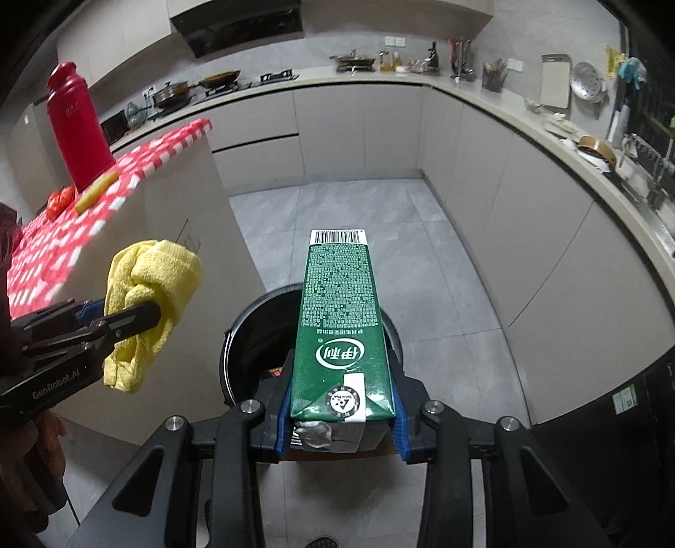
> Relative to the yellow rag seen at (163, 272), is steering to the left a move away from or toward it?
toward
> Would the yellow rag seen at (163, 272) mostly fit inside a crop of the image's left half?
yes
